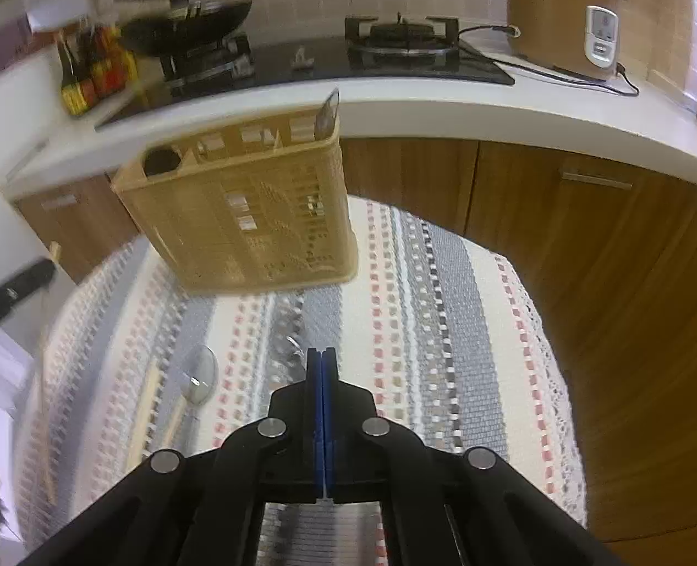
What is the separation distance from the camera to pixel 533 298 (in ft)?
1.99

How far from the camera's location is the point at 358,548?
17.4cm

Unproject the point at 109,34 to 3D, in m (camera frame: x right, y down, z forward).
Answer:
(-0.690, -0.744, 0.606)

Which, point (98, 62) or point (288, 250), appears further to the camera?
point (98, 62)

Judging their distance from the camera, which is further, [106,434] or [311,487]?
[106,434]

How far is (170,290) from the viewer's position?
0.33 metres

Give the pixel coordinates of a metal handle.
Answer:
(328,114)

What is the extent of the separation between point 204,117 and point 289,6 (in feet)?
1.96

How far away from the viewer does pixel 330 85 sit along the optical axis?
1.272 feet

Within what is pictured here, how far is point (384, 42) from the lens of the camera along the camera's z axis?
50.2 cm

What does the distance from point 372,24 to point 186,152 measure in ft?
1.66

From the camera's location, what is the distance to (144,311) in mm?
319

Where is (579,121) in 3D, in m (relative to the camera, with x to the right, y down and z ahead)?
(0.291, -0.196, 0.312)

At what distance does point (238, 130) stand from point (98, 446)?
12.51 inches

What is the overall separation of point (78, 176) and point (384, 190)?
532mm

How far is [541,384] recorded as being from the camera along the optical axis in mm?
228

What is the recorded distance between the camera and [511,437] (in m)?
0.21

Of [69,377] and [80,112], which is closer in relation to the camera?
[69,377]
